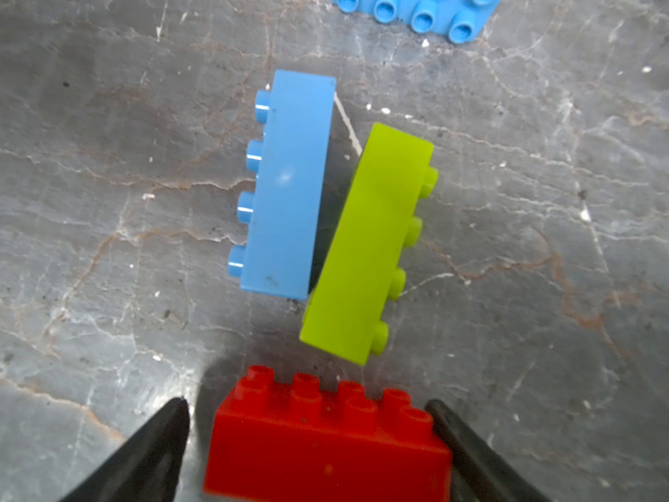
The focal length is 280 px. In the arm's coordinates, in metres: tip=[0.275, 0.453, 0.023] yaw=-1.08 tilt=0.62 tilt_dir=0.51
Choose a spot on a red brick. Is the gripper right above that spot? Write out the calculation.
Red brick: at (327, 444)
Spot straight below the gripper: (304, 411)
Offset right in the picture ≈ 0.007 m
Offset up in the picture ≈ 0.000 m
Picture right, in the arm's axes = (cos(yaw), sin(yaw)) = (cos(-1.08), sin(-1.08)) = (0.471, -0.882)
Picture up, in the arm's axes = (-sin(yaw), cos(yaw)) = (0.882, 0.471)
Move = offset right × picture right + offset up × picture up = 0.007 × (0.471, -0.882) + 0.000 × (0.882, 0.471) = (0.003, -0.006) m
Goal = tip + move = (0.275, 0.453) + (0.003, -0.006) = (0.278, 0.447) m
Distance to move = √(0.003² + (-0.006)²) = 0.007 m
Lined up (within 0.02 m)? 0.007 < 0.02, so yes
